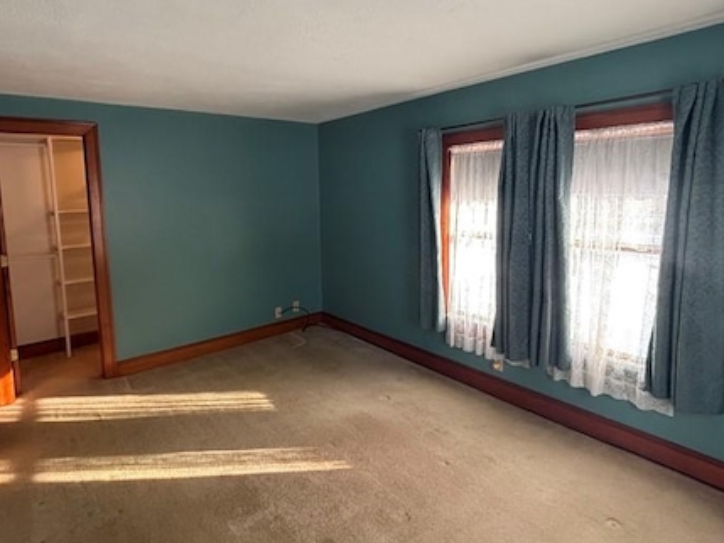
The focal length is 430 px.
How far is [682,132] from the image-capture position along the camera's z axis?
1.99 meters

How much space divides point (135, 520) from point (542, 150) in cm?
283

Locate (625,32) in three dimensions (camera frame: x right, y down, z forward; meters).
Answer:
(1.27, -1.16, 2.02)

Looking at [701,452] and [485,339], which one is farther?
[485,339]

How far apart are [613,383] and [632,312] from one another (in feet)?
1.36

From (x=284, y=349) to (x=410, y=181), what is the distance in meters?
1.96

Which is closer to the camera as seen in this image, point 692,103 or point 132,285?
point 692,103

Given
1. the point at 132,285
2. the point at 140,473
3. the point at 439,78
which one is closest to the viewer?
the point at 140,473

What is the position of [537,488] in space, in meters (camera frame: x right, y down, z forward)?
(0.87, 1.06, 2.25)

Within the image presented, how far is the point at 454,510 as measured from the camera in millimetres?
2114

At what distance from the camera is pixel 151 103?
3318 millimetres

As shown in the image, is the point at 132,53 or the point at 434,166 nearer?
the point at 132,53

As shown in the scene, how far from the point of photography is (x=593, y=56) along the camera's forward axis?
233 cm

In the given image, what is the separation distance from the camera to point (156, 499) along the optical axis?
2.17 metres

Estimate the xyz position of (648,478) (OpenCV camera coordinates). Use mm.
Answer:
(1447, 1030, 2308)

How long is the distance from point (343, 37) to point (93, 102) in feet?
7.57

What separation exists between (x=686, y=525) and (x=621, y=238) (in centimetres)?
132

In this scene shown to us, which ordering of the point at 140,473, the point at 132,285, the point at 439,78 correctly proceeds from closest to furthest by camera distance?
the point at 140,473, the point at 439,78, the point at 132,285

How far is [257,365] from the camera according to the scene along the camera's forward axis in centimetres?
379

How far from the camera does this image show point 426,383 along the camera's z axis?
343cm

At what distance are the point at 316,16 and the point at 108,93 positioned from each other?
6.73 ft

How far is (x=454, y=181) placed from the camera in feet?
10.5

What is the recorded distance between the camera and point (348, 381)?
346cm
